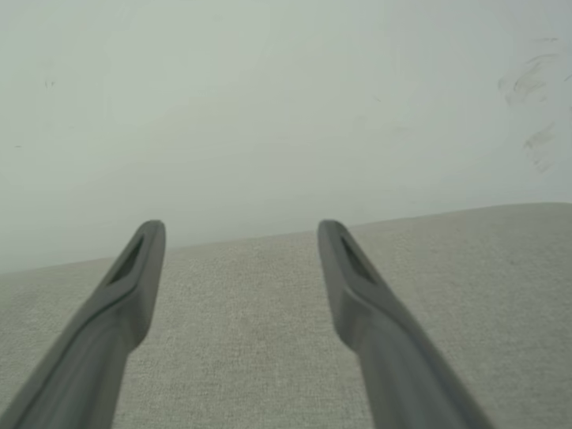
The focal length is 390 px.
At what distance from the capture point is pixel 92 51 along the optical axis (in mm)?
574

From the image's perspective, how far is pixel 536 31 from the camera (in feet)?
1.899

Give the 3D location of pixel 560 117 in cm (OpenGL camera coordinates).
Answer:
(41.9, 14.9, -62.7)

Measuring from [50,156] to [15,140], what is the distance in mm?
70

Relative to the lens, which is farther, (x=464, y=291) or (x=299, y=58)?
(x=299, y=58)

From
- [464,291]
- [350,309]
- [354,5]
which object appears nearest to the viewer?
[350,309]

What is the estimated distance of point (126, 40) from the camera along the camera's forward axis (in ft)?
1.868

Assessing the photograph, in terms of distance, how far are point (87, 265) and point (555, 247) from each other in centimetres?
56.9

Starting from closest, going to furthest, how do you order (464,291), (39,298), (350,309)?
(350,309), (464,291), (39,298)

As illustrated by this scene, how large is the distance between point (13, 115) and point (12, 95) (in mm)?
36

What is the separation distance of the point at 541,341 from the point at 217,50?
0.532 m

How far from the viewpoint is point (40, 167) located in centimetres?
64.7

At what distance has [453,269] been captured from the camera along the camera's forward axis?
0.388 m

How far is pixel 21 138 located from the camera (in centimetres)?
62.6

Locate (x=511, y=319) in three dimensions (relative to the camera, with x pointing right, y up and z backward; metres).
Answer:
(0.175, -0.082, -0.319)

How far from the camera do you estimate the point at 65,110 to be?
23.95 inches

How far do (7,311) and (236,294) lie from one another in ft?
0.934

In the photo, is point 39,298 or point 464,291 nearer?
point 464,291

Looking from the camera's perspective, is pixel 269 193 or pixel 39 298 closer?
pixel 39 298

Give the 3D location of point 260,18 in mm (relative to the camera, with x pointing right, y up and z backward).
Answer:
(-38, 292, -564)

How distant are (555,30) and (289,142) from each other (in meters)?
0.410

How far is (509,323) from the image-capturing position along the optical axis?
0.315m

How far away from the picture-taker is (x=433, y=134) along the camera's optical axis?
2.083 ft
